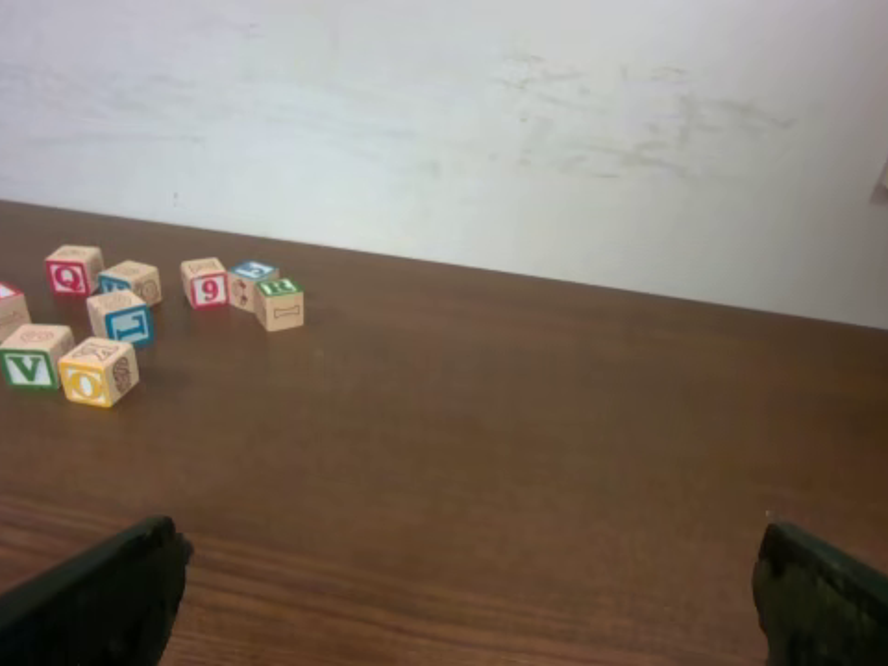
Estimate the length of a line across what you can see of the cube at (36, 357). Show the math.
Actual span ≈ 4.1 cm
Edge pixels: (36, 324), (36, 389)
Span in pixels = 389 − 324 = 65 px
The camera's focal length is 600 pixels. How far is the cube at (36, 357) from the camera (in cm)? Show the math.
Distance = focal length × actual span ÷ span in pixels = 600 × 4.1 ÷ 65 = 37.8 cm
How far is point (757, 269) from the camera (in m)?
0.610
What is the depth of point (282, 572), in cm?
28.7
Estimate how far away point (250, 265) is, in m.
0.504
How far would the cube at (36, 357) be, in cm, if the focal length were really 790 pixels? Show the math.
Distance = focal length × actual span ÷ span in pixels = 790 × 4.1 ÷ 65 = 49.8 cm
